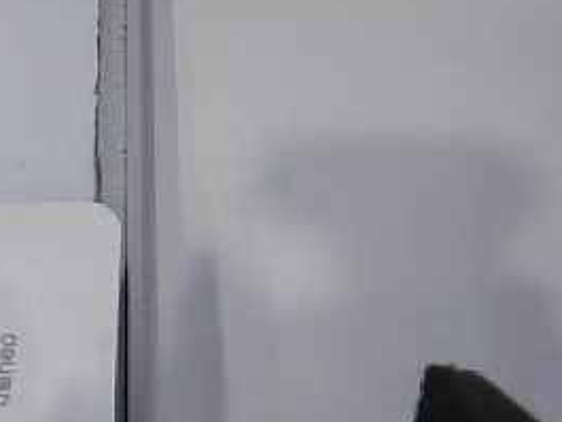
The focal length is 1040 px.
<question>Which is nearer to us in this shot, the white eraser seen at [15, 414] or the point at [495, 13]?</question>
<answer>The white eraser seen at [15, 414]</answer>
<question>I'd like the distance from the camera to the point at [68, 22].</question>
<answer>Around 42.0 centimeters</answer>
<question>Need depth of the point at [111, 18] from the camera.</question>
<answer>Around 42.3 centimeters</answer>
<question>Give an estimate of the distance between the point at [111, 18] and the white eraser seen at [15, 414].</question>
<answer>Around 19.8 centimeters</answer>
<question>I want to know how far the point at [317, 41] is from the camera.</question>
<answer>Around 42.8 centimeters</answer>
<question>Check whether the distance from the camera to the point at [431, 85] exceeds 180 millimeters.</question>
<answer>Yes</answer>
